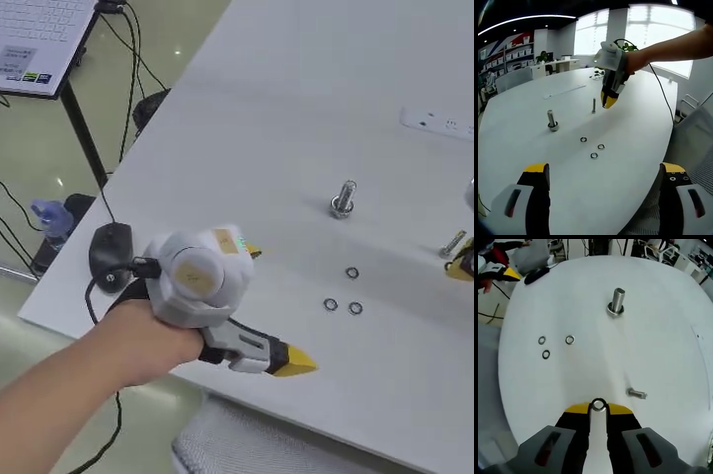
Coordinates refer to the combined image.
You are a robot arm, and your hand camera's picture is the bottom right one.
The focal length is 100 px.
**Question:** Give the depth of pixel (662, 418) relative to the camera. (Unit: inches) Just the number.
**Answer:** 6

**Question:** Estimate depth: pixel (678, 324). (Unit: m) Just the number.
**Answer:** 0.21

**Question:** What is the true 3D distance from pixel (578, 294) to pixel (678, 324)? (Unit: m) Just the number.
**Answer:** 0.28

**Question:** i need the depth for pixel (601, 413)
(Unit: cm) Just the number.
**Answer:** 16

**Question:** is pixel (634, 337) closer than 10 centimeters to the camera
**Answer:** no

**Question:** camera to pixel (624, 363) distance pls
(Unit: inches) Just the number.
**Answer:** 7

